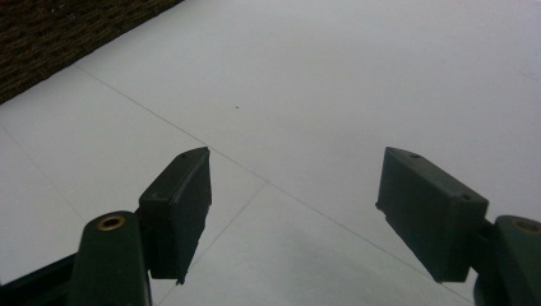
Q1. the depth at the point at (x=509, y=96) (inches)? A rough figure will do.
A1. Looks like 8 in.

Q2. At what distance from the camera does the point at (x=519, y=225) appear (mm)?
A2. The point at (x=519, y=225) sits about 64 mm away.

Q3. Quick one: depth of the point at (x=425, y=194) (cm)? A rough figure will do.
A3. Close to 8 cm.

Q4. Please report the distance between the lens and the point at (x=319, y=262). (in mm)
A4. It's roughly 144 mm from the lens.

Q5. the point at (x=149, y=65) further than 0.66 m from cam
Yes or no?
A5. No.

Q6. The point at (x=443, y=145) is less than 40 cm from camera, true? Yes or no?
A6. Yes.

